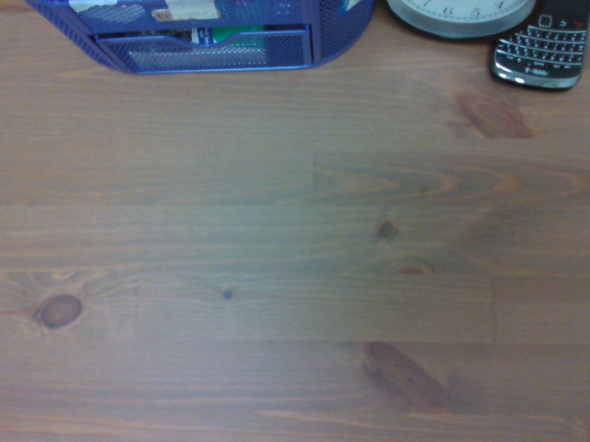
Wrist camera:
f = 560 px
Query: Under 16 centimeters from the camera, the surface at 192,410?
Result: no
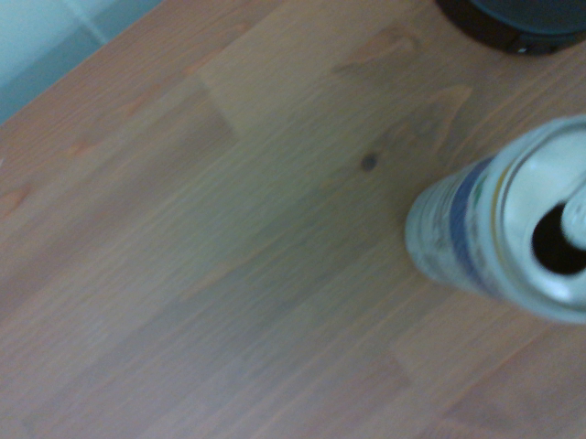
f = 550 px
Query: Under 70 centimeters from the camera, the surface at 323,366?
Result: yes
